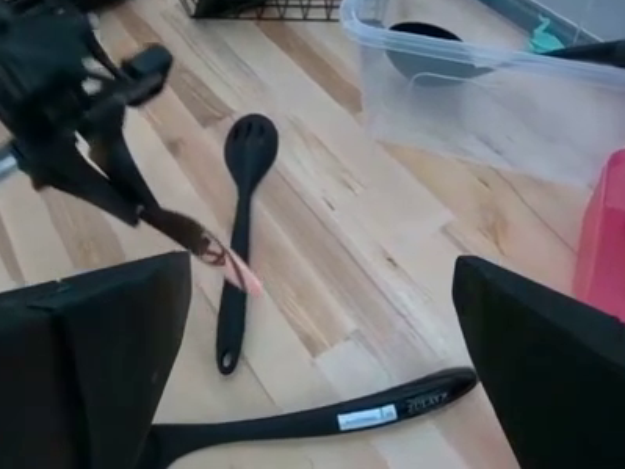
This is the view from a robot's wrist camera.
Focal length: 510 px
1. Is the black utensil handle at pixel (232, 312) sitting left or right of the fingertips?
left
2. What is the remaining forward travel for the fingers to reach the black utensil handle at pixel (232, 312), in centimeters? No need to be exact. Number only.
26
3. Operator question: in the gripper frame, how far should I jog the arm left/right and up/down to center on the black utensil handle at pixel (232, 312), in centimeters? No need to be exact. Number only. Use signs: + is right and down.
-5, 19
